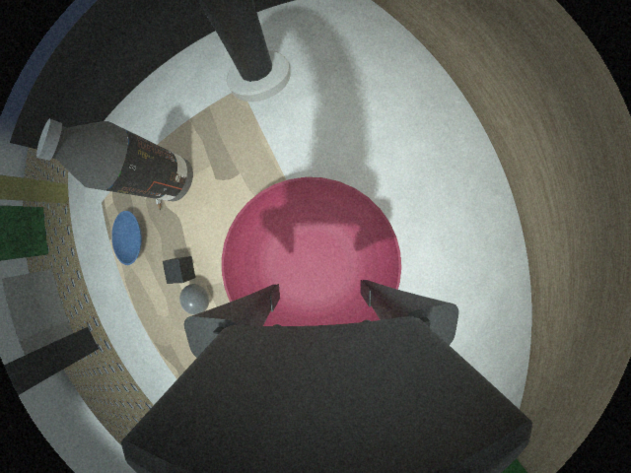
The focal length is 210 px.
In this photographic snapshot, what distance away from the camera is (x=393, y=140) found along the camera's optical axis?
0.235 meters

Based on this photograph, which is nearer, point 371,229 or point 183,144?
point 371,229

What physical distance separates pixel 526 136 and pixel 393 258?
28.0 centimetres

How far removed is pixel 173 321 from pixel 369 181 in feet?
1.125

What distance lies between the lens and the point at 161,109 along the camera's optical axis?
0.238 metres

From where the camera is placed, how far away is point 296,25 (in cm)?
22.8

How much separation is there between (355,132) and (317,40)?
0.609ft

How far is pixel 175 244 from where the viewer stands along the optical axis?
9.67 inches

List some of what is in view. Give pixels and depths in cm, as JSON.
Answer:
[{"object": "block", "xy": [178, 270], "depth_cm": 21.6}, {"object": "ball", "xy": [194, 299], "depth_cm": 21.2}, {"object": "bottle", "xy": [116, 160], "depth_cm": 11.3}, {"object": "bowl", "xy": [311, 251], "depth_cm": 23.8}]

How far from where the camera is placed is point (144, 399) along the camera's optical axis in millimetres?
933

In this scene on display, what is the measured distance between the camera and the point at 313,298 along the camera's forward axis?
24.0 centimetres

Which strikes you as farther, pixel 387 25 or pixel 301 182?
pixel 387 25

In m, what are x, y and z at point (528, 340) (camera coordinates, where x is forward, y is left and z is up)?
(0.242, -0.462, -0.225)

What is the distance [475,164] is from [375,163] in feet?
0.539

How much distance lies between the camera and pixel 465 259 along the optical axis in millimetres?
239

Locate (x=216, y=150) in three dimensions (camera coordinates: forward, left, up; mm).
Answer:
(239, 130, 114)

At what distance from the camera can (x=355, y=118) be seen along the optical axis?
235mm
